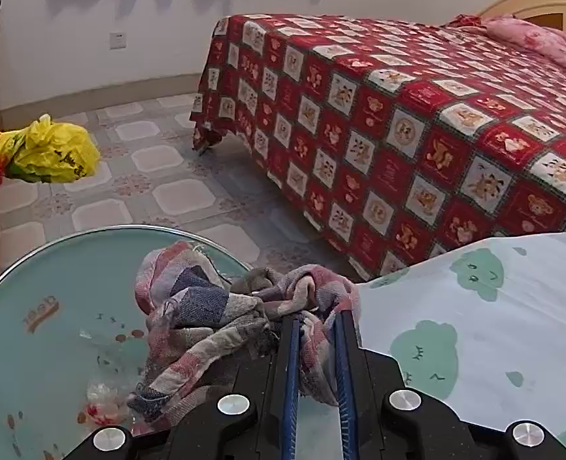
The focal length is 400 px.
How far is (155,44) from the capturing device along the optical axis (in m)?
1.894

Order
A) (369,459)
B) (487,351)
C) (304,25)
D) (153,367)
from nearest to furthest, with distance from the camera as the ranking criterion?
(369,459)
(153,367)
(487,351)
(304,25)

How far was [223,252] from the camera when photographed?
0.982 feet

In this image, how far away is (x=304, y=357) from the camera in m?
0.107

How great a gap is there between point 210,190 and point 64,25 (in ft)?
3.825

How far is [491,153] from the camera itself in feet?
1.886

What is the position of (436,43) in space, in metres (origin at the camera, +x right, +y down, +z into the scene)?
(0.531, -0.659, 1.243)

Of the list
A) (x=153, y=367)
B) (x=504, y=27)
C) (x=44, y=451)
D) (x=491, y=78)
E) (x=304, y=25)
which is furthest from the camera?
(x=504, y=27)

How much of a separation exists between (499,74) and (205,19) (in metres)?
1.574

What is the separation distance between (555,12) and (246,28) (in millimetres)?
2030

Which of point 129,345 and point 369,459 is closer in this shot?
point 369,459

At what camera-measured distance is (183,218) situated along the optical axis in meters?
1.281

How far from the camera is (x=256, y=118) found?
1.194m

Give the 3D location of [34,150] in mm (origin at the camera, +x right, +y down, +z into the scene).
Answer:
(-109, -34, 150)

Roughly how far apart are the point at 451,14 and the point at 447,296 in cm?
291.7

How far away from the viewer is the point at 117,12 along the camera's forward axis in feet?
5.462

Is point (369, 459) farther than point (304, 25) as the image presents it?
No

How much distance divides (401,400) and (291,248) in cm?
114.4

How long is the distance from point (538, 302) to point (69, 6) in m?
2.062

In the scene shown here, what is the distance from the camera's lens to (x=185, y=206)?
1.331m

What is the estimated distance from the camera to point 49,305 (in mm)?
284

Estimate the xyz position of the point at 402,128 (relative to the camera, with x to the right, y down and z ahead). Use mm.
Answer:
(224, -192, 724)
